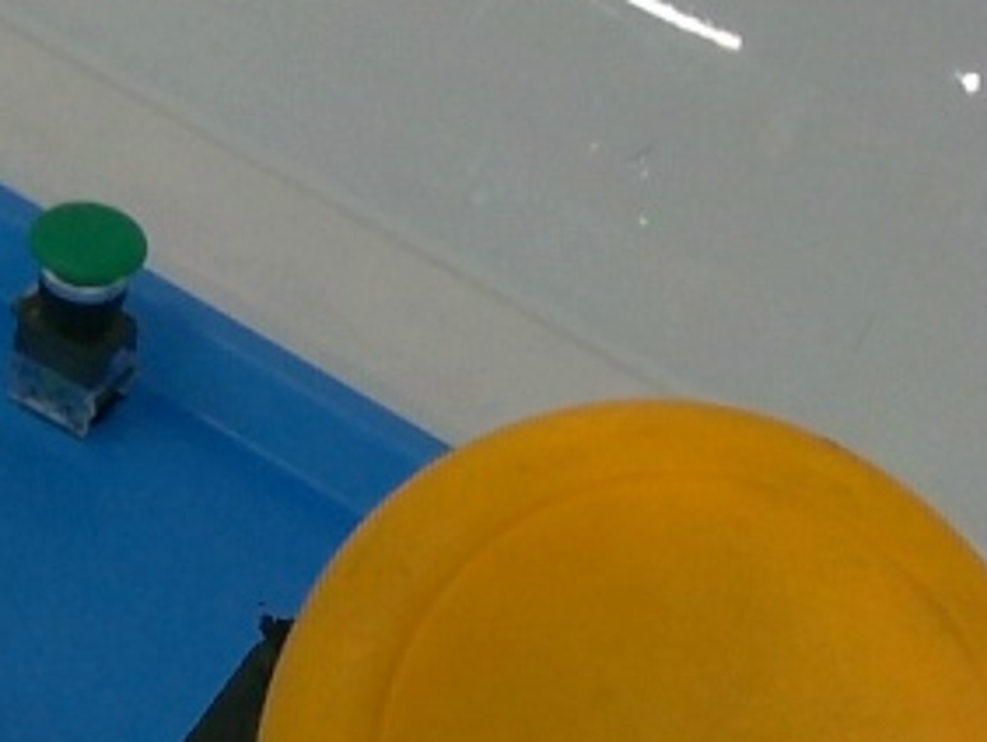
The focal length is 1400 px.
The breadth of the green button is about four centimetres.
The green button is at a depth of forty-four centimetres.
